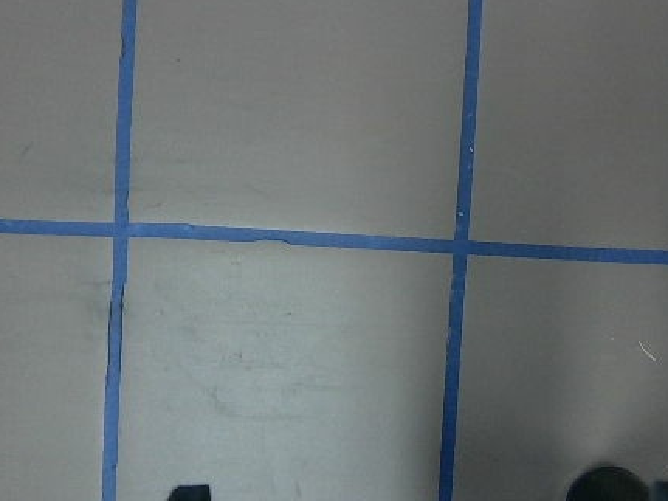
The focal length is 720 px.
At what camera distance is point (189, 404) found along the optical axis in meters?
0.520

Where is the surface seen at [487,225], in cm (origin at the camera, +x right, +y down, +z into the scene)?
(10.8, -1.8, 50.1)

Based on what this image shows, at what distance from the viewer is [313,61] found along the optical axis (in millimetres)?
502

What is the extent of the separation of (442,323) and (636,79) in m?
0.218

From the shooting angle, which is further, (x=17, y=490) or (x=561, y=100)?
(x=17, y=490)

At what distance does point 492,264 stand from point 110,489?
1.040 feet

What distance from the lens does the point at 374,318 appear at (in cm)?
50.9

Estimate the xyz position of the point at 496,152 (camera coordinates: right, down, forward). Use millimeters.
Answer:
(114, -69, 498)

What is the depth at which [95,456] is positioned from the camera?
526 millimetres

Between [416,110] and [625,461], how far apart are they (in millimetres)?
291

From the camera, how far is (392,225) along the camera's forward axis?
505mm

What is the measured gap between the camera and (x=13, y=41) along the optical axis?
1.684 ft

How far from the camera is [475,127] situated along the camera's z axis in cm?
49.8

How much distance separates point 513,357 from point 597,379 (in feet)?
0.202

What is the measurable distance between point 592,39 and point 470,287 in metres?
0.194

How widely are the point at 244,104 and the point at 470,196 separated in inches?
6.76

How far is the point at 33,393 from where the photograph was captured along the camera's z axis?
52.6 centimetres

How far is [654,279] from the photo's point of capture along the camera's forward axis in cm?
49.6

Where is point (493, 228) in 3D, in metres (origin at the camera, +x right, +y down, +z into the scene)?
(0.113, -0.015, 0.501)
